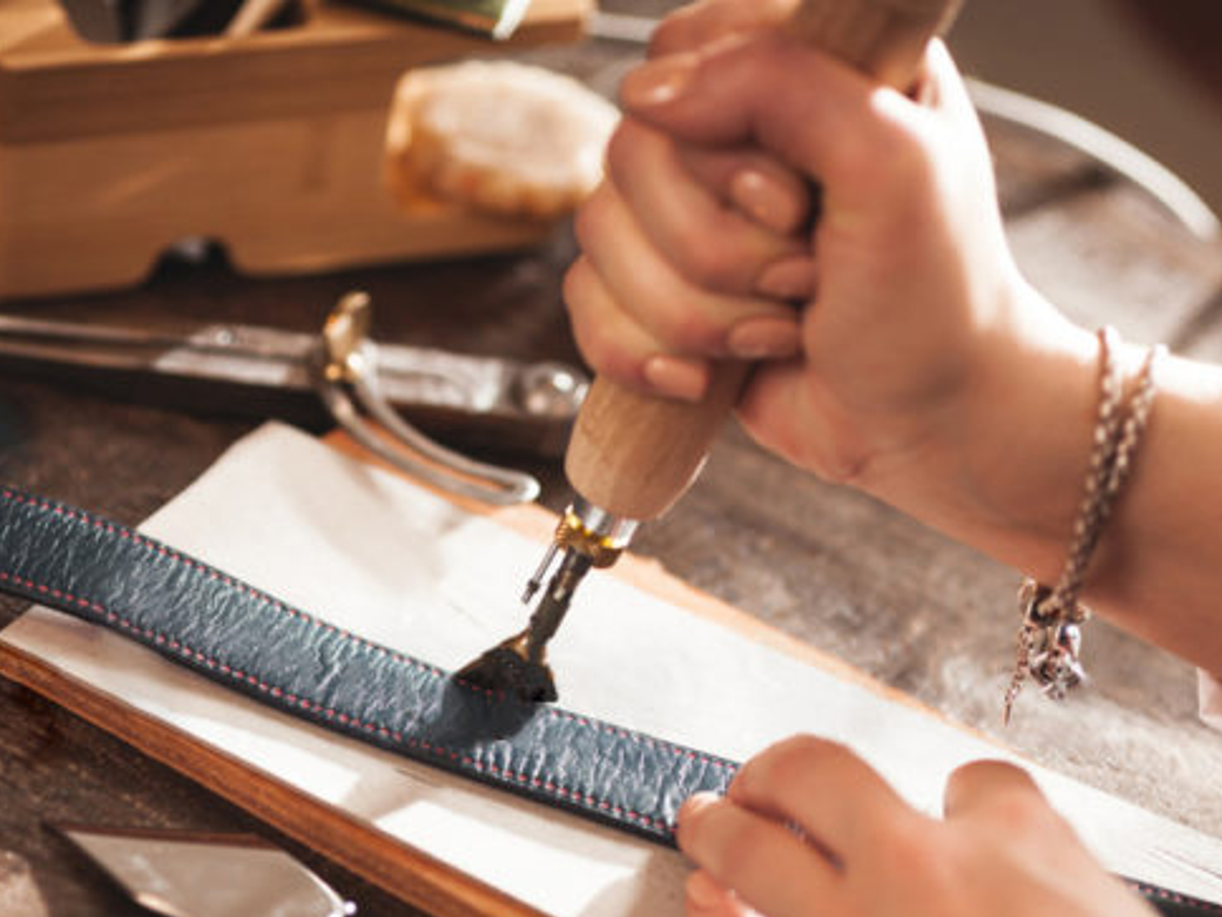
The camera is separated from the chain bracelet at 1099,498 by 63.1 cm.
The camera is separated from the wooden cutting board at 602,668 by 66.7 cm.
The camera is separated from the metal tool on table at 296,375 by 73.2 cm.
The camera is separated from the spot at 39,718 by 62.6 cm.
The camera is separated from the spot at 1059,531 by 65.1 cm.
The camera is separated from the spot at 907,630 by 72.7 cm.
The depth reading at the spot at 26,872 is 58.5 cm.
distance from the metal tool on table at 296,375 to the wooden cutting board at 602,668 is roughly 13.9 cm
